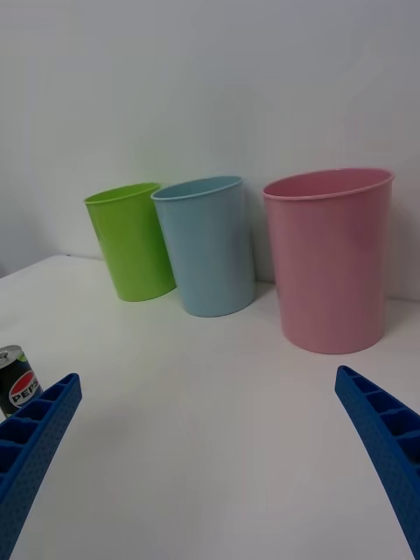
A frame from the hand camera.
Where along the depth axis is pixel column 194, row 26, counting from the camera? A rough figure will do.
56 cm
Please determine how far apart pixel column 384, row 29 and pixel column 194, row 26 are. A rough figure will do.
30 cm
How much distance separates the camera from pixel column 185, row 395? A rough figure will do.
45 cm
